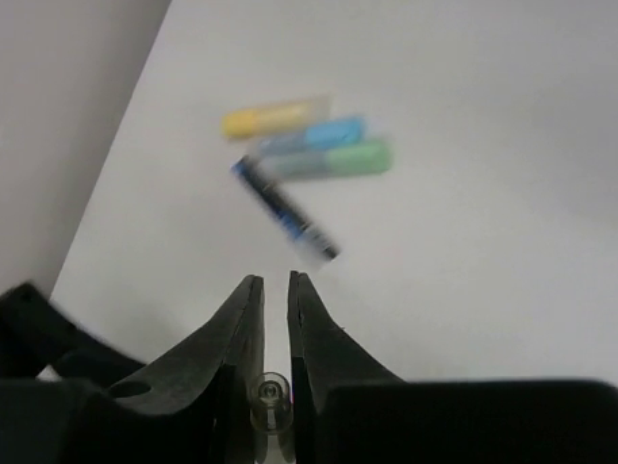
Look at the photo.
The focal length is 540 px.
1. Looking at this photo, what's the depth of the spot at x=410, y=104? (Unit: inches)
15.1 inches
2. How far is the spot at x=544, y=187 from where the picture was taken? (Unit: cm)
31.3 centimeters
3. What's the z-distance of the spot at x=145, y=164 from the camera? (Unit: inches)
23.4 inches
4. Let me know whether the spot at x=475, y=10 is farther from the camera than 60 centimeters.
no
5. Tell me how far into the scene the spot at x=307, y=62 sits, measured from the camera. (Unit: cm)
45.9 centimeters
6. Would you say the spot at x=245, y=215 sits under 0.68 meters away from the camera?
yes
